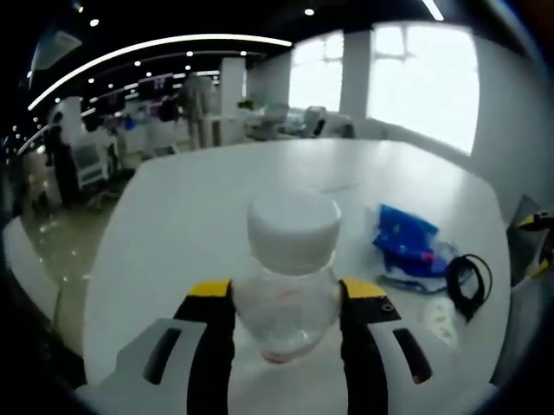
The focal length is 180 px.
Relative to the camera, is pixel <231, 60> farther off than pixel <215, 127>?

Yes

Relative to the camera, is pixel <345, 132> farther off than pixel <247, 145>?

Yes

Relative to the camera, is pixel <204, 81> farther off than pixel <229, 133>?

No

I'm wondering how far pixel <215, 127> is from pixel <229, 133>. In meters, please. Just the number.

0.26

